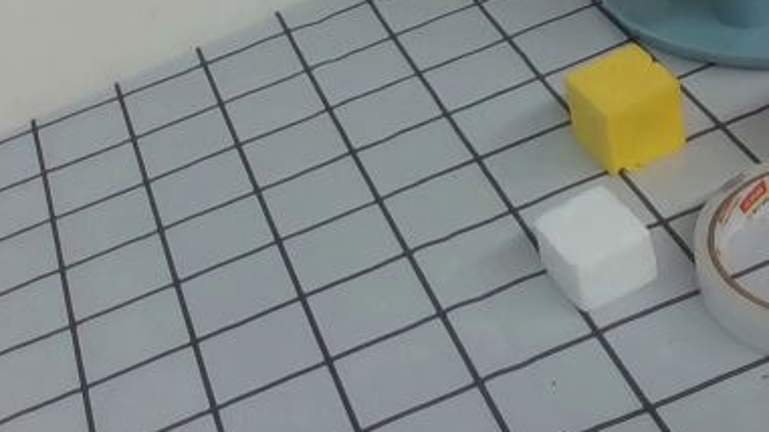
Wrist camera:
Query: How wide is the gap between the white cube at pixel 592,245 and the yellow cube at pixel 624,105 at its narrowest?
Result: about 1.5 inches
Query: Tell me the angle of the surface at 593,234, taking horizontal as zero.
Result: about 3°
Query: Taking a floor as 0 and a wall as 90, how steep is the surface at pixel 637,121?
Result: about 90°
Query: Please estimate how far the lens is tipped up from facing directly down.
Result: about 50°
